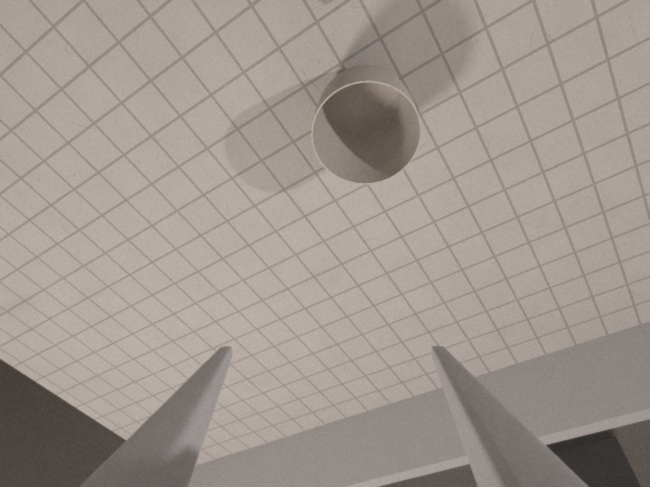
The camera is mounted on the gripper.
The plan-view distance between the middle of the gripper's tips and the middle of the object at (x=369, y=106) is 2 cm.
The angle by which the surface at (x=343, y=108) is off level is 0 deg.
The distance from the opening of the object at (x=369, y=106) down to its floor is 7 cm.
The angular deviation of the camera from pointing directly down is 37 deg.
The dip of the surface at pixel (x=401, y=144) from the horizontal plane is 85 deg.
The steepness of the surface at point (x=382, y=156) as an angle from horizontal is 84 deg.
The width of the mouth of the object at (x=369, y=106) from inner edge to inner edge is 8 cm.
